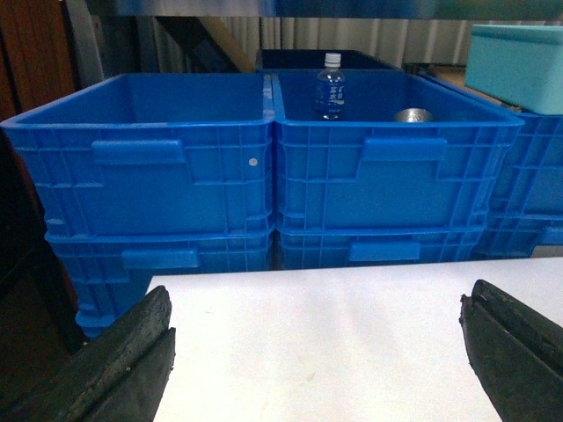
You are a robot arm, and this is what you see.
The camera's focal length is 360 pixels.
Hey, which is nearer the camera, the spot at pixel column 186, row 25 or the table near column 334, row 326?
Of the table near column 334, row 326 and the spot at pixel column 186, row 25, the one nearer the lens is the table near column 334, row 326.
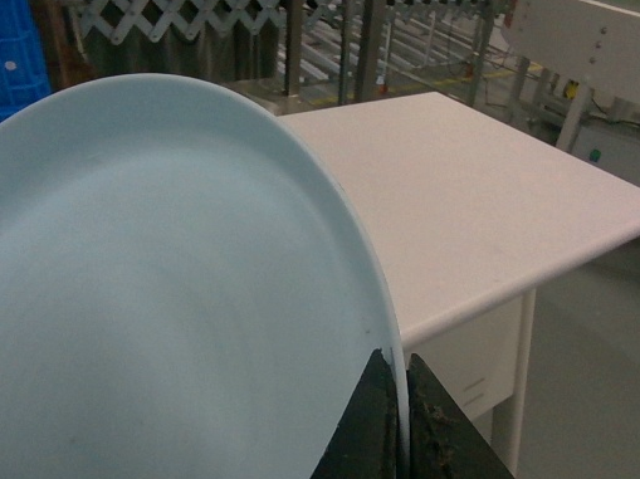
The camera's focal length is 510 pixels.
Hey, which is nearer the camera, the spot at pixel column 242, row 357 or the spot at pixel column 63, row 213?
Of the spot at pixel column 63, row 213 and the spot at pixel column 242, row 357, the one nearer the lens is the spot at pixel column 242, row 357.
